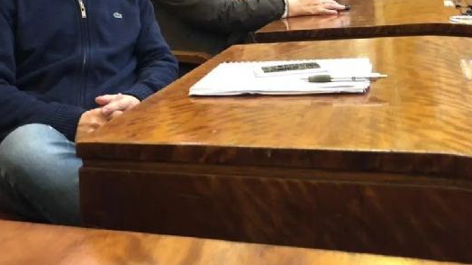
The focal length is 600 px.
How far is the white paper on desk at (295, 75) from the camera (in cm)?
111.0
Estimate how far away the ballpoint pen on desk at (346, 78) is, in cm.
108.3
